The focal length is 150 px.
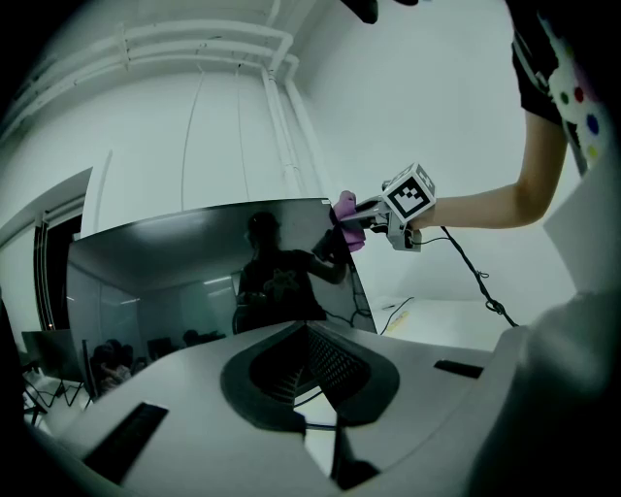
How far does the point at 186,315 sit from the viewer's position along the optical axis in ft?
0.574

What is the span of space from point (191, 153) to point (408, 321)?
1.261m

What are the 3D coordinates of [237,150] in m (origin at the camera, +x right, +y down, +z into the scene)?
(-0.394, -0.536, 0.672)

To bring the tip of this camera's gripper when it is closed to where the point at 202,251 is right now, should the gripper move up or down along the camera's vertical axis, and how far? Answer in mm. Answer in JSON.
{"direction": "up", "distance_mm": 47}

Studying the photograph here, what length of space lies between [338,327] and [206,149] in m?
0.946

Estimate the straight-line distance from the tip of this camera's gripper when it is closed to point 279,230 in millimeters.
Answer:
204

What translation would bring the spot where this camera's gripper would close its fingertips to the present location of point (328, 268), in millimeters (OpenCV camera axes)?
(32, -12, 188)

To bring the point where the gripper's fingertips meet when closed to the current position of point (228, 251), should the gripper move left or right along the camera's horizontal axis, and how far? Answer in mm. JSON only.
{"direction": "left", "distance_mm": 146}

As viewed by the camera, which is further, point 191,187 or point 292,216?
point 191,187

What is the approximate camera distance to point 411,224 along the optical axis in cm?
25.0

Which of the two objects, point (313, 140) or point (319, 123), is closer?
point (313, 140)

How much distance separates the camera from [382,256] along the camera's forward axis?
769mm

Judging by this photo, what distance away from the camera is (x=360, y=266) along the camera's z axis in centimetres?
88.9

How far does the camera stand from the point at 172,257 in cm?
18.9

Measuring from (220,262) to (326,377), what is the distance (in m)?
0.223

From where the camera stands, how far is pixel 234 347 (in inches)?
2.52

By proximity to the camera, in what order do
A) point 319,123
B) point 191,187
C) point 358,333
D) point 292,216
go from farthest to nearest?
point 319,123
point 191,187
point 292,216
point 358,333

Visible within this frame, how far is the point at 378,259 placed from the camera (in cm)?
79.2

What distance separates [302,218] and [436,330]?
0.563 meters

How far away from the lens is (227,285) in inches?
8.50

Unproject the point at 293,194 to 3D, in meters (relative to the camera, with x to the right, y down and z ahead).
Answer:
(-0.074, -0.258, 0.677)

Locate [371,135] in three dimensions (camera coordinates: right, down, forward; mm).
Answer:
(362, -659, 692)

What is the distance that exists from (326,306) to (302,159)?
2.949 feet

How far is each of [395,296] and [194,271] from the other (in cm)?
88.3

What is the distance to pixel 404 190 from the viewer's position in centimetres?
19.8

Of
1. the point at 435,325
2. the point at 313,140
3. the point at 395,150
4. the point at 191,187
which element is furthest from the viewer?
the point at 313,140

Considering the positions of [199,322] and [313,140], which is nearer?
[199,322]
